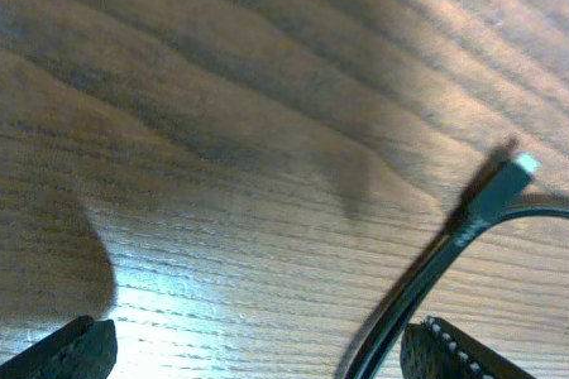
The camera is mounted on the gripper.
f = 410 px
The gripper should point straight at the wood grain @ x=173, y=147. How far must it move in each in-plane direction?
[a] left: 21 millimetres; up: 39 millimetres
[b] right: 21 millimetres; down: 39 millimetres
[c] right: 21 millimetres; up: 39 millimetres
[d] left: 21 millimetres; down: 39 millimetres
a
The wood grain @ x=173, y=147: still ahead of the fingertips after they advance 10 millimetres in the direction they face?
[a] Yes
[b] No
a
